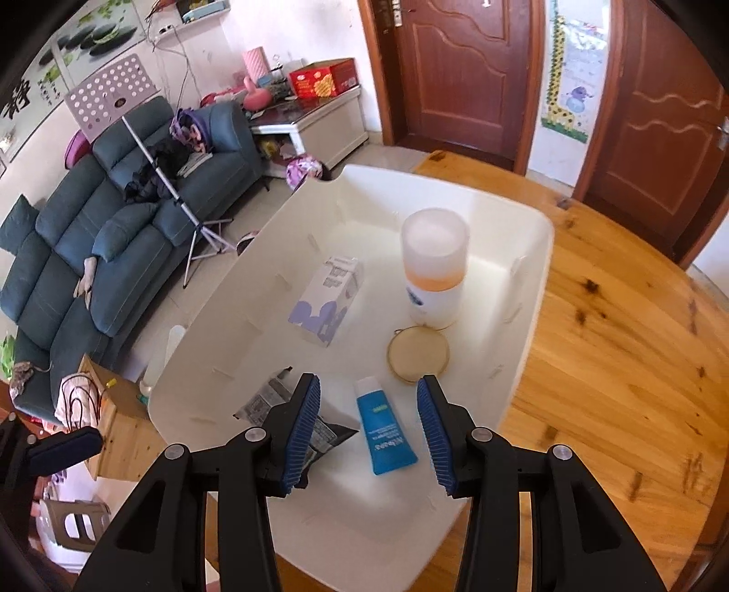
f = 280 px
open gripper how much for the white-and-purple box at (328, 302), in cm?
5 centimetres.
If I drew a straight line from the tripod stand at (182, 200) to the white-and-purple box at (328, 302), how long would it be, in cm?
119 centimetres.
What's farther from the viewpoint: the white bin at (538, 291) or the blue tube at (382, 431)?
The blue tube.
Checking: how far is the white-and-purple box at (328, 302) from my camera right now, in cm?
25 centimetres.
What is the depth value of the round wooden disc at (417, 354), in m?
0.23 metres.
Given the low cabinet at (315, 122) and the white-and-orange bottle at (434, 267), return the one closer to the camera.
The white-and-orange bottle.
